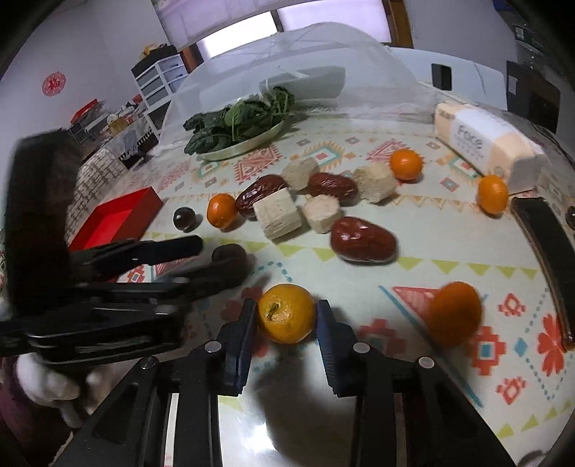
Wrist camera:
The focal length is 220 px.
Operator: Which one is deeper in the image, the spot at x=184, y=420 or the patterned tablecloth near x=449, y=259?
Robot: The patterned tablecloth near x=449, y=259.
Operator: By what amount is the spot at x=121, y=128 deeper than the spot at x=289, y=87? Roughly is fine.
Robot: About 31 inches.
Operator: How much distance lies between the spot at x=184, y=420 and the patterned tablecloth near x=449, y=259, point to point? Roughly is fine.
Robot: 7 inches
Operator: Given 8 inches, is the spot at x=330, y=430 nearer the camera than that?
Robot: Yep.
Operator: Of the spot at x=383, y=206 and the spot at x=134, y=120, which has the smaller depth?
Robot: The spot at x=383, y=206 is closer to the camera.
